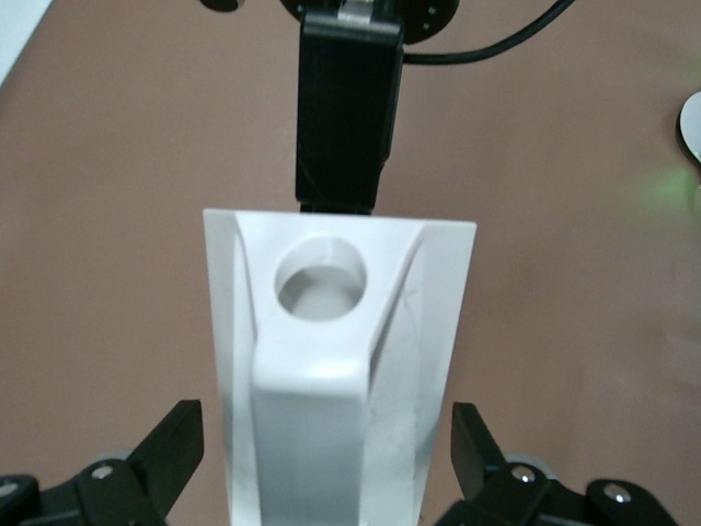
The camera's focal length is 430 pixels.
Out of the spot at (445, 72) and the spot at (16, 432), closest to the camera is the spot at (16, 432).
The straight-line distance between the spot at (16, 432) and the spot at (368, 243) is 536mm.
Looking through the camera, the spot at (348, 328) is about 135mm away.
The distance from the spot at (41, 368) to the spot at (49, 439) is 81mm.
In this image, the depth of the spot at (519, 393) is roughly 553mm.
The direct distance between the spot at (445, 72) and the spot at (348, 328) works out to 609mm.
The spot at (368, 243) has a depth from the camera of 149mm.
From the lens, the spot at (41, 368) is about 487mm away.
